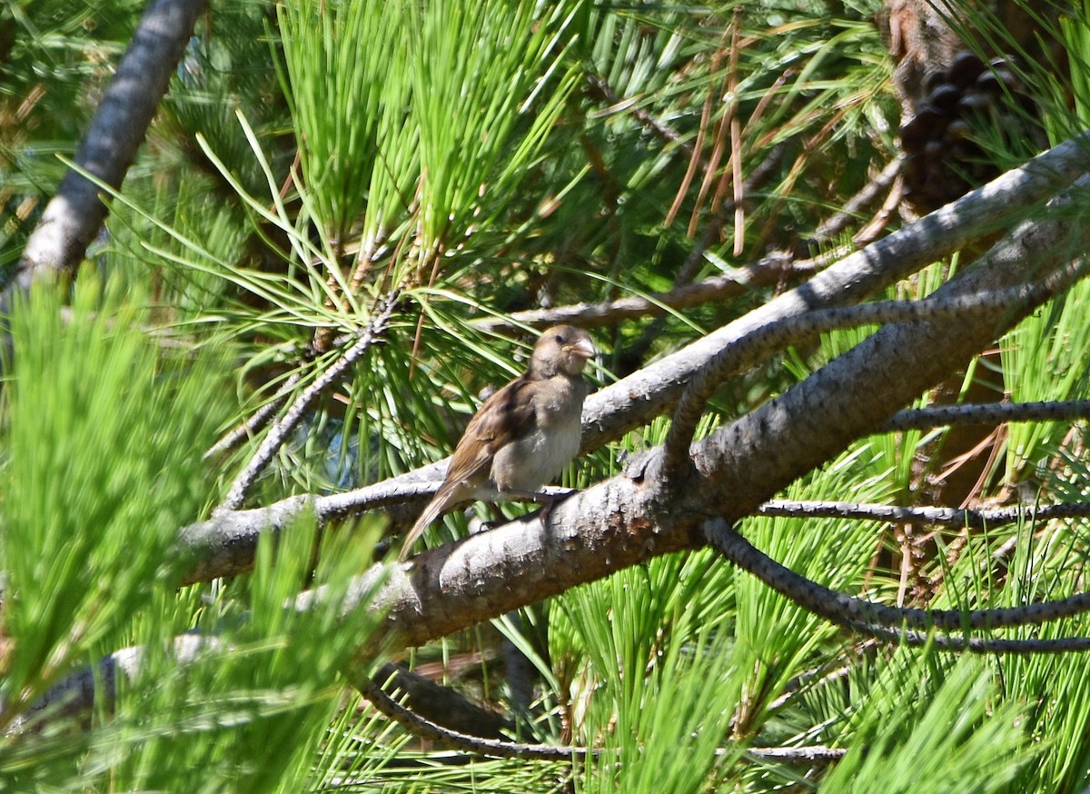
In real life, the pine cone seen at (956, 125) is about 0.100 metres long.
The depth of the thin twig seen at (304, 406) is 0.837 metres.
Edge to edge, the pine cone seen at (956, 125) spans 0.071 metres.
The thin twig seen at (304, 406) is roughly 0.007 metres across.
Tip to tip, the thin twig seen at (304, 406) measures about 0.132 metres.
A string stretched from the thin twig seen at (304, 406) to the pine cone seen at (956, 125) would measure 0.416 metres.
